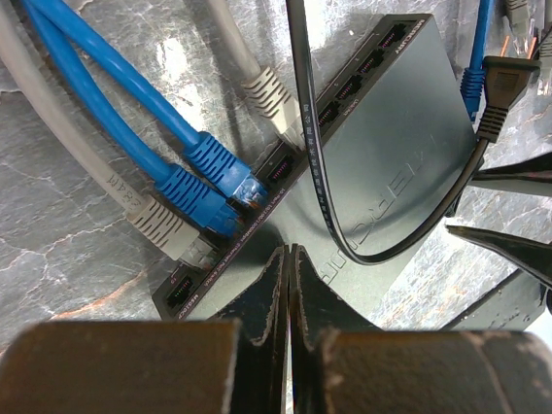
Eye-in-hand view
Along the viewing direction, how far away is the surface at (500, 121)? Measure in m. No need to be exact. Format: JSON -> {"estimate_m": 0.19}
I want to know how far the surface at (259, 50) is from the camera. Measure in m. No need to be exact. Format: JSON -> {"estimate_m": 0.14}
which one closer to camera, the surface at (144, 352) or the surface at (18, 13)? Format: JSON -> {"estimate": "surface at (144, 352)"}
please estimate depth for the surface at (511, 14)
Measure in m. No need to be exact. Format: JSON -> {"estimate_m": 0.20}
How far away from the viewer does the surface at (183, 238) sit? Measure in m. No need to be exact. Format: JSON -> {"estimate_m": 0.14}
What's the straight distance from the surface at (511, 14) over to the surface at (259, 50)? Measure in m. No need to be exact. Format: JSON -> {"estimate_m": 0.15}
